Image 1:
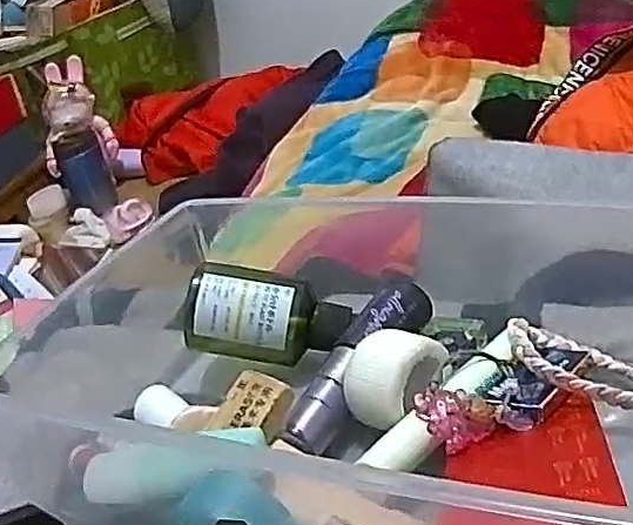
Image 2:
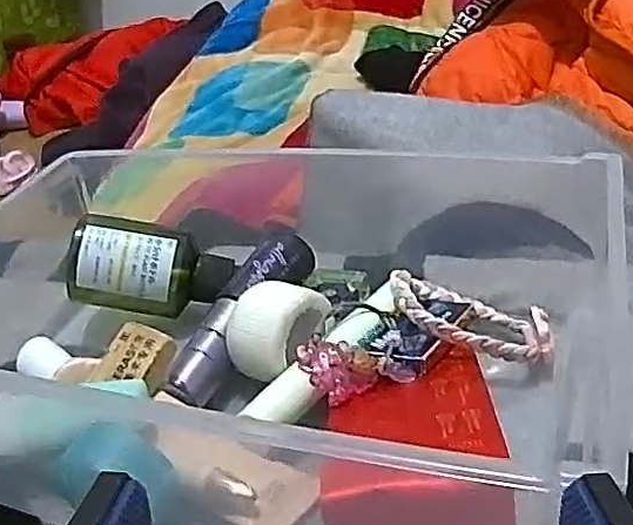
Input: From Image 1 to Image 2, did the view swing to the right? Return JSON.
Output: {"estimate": "yes"}
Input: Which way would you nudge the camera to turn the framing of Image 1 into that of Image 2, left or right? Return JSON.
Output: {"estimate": "right"}
